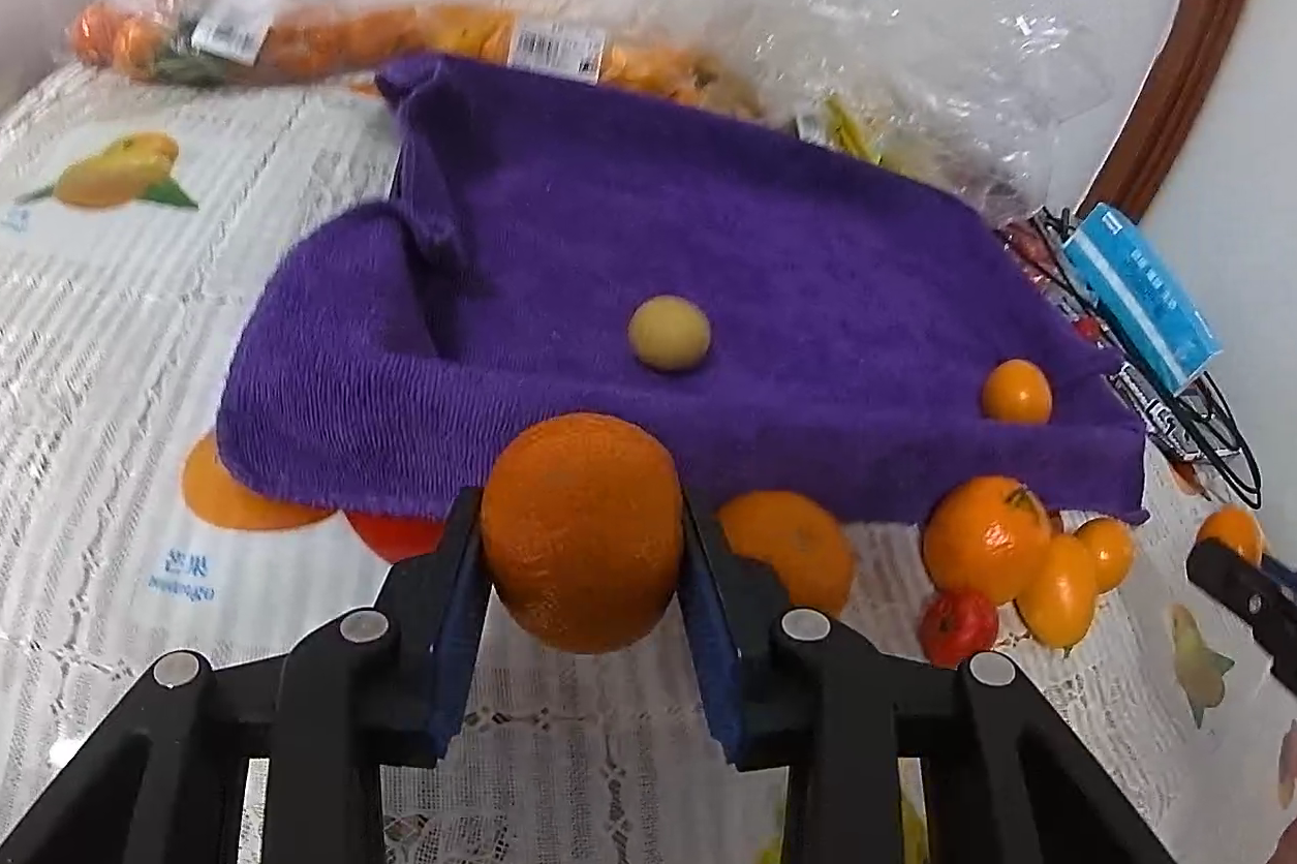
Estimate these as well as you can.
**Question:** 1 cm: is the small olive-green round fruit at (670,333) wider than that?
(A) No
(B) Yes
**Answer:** B

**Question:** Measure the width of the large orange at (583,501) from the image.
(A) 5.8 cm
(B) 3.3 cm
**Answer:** B

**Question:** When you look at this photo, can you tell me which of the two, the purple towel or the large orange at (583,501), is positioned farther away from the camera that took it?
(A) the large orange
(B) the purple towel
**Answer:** B

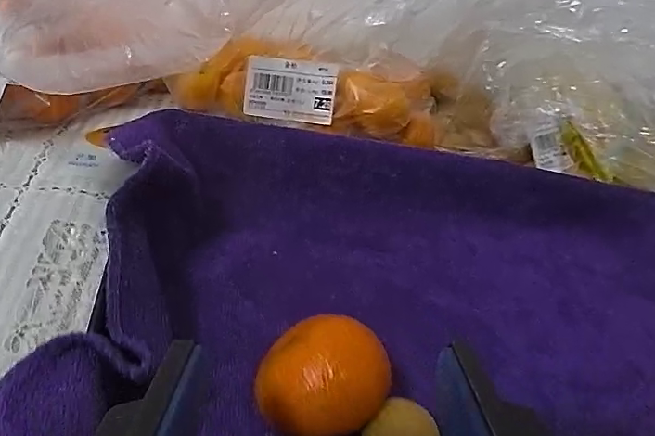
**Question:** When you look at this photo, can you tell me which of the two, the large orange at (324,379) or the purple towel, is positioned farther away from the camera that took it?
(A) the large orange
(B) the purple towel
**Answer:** B

